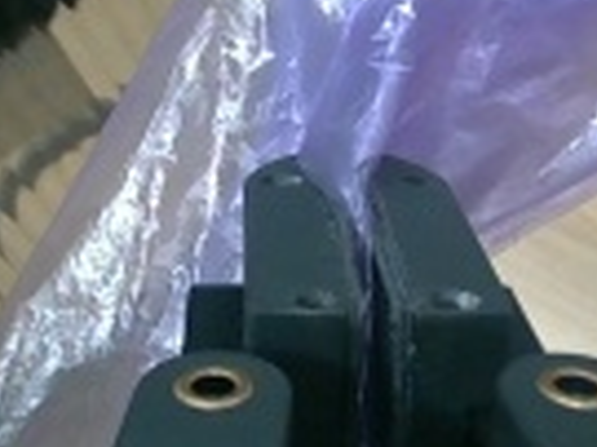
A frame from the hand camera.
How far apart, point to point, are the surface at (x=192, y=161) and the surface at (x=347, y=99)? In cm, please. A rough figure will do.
Roughly 3cm in a straight line.
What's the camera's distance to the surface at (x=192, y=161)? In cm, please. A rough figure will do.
Depth: 13cm.
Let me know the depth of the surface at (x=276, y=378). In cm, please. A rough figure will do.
Around 7cm.
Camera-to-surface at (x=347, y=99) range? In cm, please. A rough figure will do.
Depth: 11cm.
